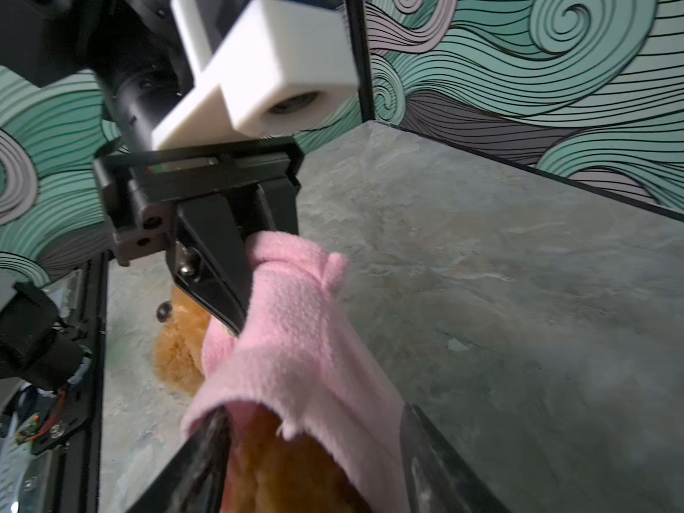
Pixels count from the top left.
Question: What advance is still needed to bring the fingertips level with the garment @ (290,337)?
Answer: 0.013m

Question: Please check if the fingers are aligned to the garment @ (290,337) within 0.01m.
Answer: no

